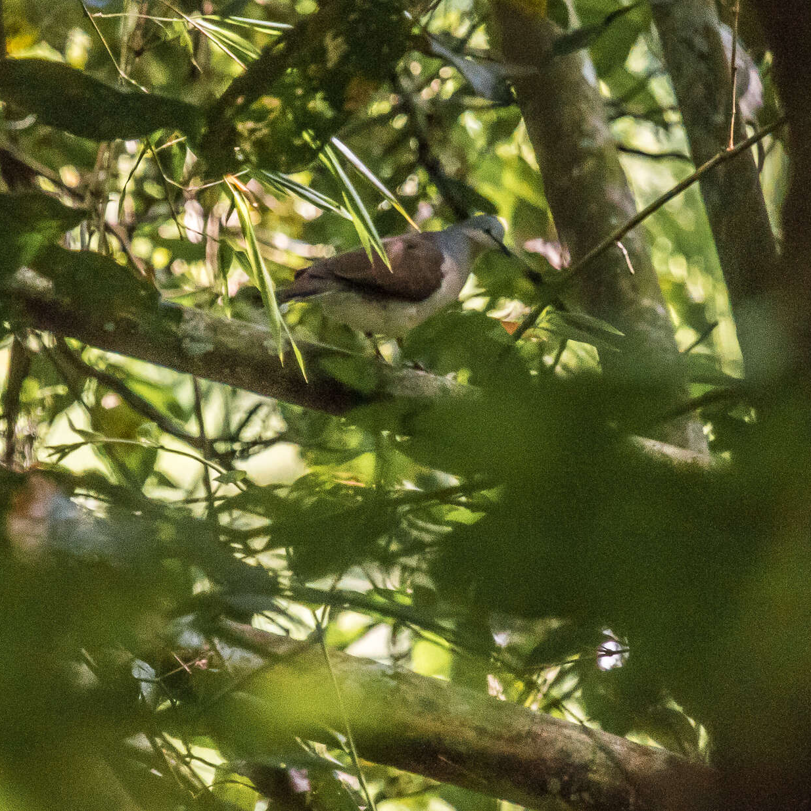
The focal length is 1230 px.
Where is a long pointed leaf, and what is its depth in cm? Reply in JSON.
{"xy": [262, 276], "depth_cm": 133.5}
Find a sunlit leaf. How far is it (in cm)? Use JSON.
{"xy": [79, 100], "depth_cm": 110.6}
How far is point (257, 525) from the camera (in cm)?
69.0
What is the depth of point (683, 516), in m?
0.652
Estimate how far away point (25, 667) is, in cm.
60.3
